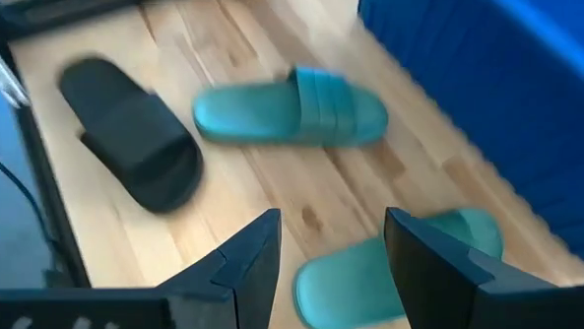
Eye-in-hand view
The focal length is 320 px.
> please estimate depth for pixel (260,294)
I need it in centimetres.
7.7 cm
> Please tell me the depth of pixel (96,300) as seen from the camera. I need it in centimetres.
3.6 cm
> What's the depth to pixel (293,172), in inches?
17.0 in
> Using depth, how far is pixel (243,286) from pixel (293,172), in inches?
14.5 in
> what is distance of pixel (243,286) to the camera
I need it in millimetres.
64 mm
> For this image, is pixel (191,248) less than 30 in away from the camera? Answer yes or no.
Yes
